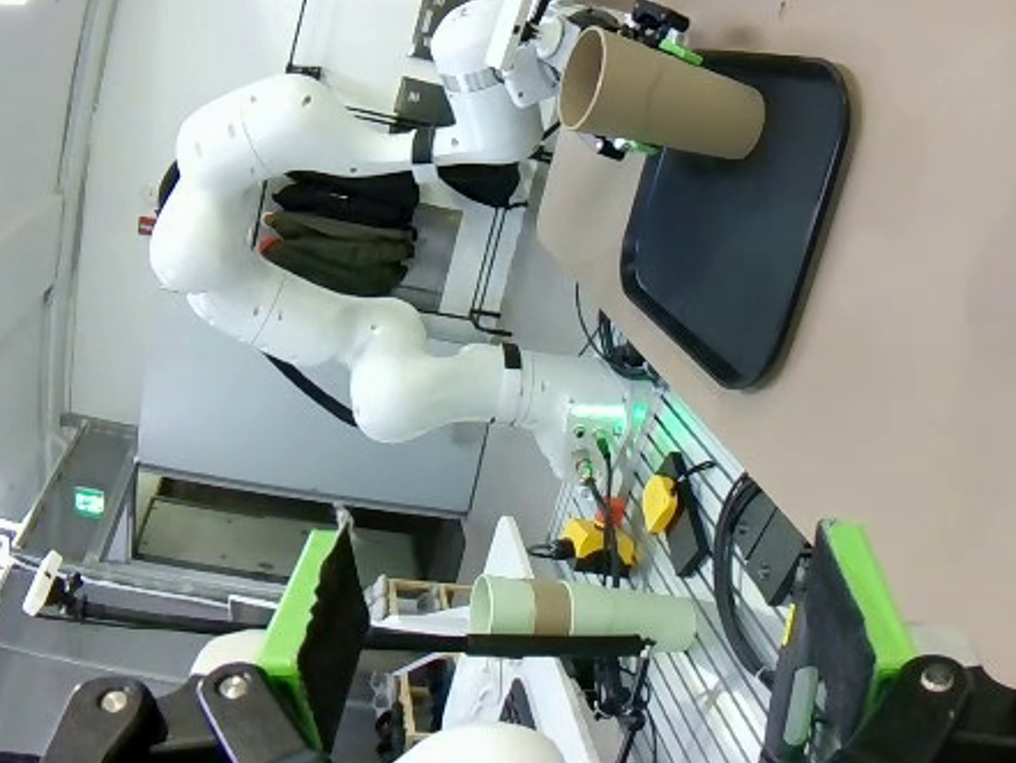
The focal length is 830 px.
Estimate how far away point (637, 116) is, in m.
0.644
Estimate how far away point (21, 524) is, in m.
3.592
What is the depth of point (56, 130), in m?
3.520
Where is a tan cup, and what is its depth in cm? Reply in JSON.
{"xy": [623, 91], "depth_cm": 62.9}
